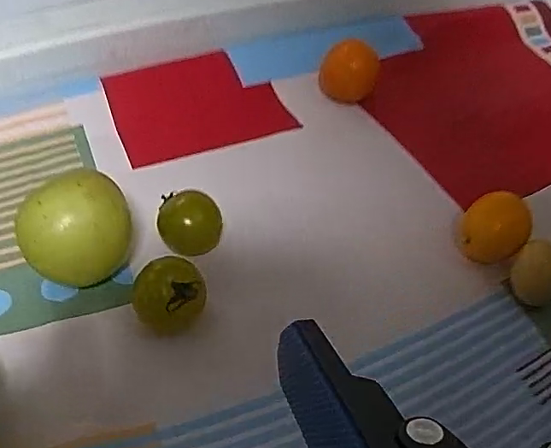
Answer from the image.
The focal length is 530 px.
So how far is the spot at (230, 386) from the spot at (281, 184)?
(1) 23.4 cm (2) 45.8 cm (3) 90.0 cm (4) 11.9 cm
(4) 11.9 cm
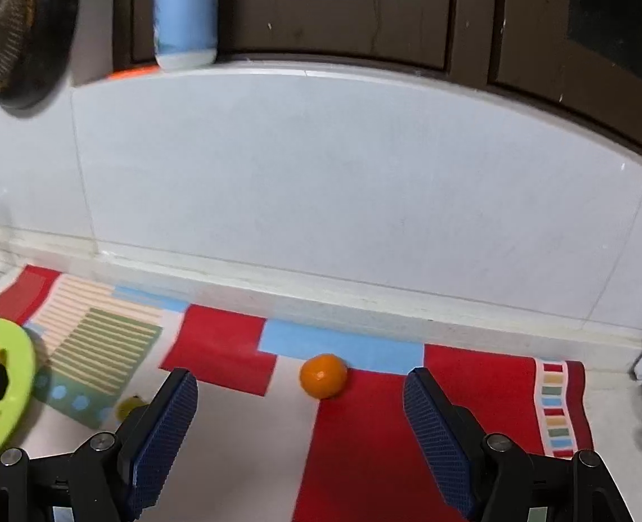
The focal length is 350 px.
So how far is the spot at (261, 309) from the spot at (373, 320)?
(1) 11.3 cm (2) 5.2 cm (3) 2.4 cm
(1) 11.3 cm
